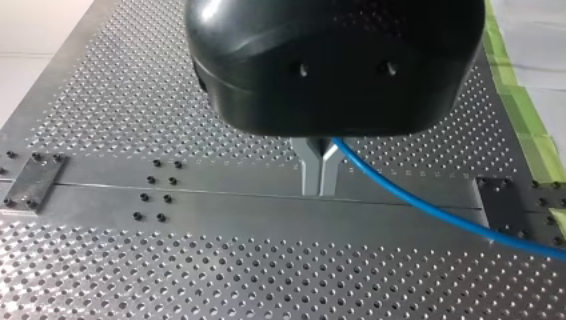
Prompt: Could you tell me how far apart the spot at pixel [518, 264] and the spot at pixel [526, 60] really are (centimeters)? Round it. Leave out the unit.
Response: 45

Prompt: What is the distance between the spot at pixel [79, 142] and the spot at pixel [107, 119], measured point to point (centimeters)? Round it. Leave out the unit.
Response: 6

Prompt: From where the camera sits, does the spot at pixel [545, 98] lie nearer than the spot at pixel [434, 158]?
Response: no

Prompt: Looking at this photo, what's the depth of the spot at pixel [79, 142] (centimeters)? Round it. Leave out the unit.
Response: 60

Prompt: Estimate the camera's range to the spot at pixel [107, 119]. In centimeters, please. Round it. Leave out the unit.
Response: 64

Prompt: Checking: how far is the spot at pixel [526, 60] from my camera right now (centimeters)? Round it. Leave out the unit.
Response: 75

